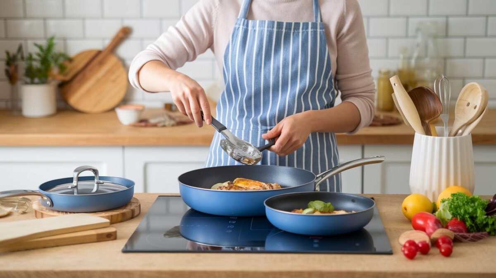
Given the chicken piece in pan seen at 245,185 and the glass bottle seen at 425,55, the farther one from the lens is the glass bottle.
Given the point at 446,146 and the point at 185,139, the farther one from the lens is the point at 185,139.
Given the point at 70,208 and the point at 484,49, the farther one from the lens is the point at 484,49.
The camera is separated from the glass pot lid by 1.92 meters.
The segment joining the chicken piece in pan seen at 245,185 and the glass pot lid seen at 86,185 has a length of 0.35 meters.
